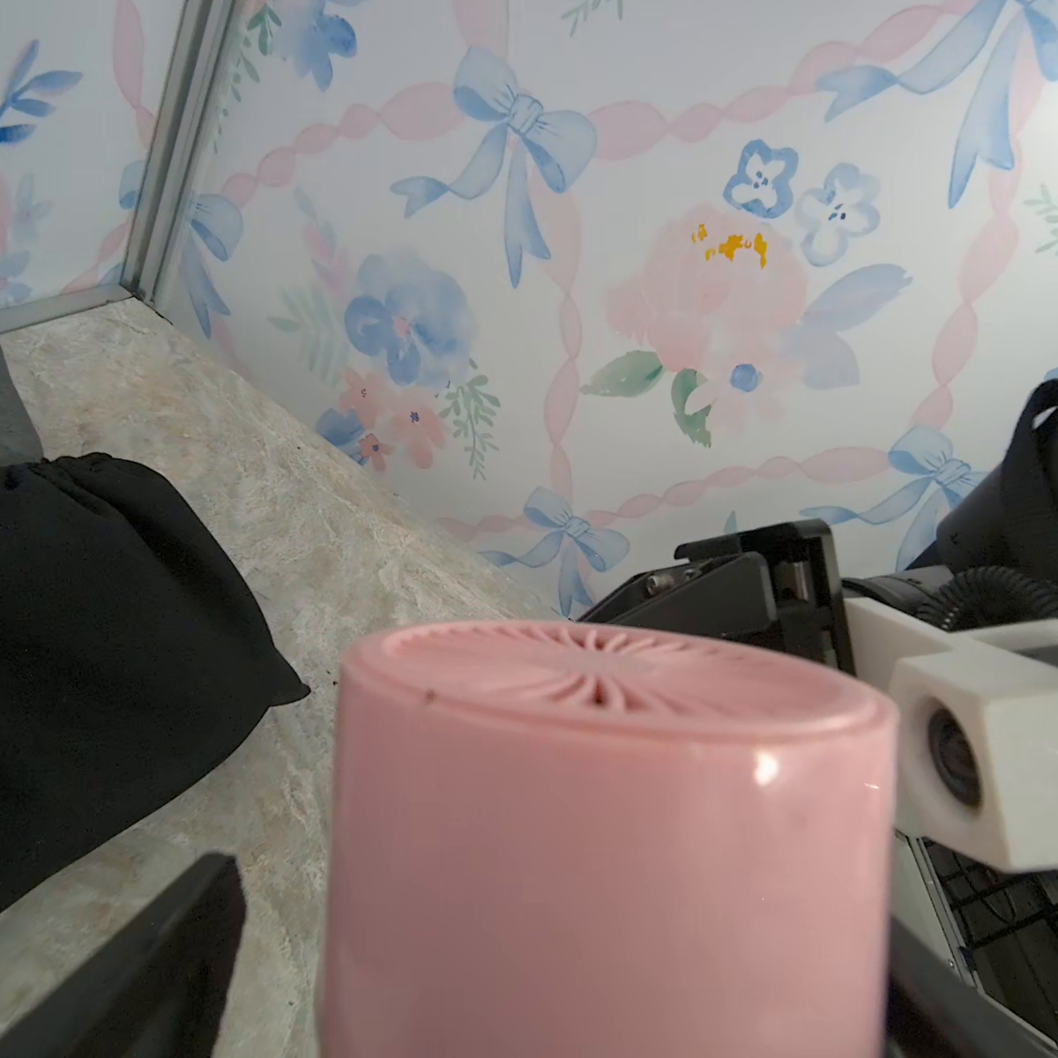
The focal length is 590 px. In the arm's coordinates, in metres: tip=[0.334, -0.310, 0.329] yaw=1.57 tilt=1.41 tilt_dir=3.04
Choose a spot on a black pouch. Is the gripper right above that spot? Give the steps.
Black pouch: at (70, 643)
Where the gripper would land: below the image
Offset right in the image ≈ -0.120 m
Offset up in the image ≈ 0.156 m
Image right, in the arm's axes = (cos(yaw), sin(yaw)) = (cos(1.57), sin(1.57)) = (0.001, 1.000)
Image up, in the arm's axes = (-sin(yaw), cos(yaw)) = (-1.000, 0.001)
Move = offset right × image right + offset up × image up = -0.120 × (0.001, 1.000) + 0.156 × (-1.000, 0.001) = (-0.156, -0.120) m
New position = tip + move = (0.334, -0.310) + (-0.156, -0.120) = (0.178, -0.430) m
Length of the move = √((-0.156)² + (-0.120)²) = 0.197 m
Lined up (within 0.02 m)? 0.197 ≥ 0.02, so no
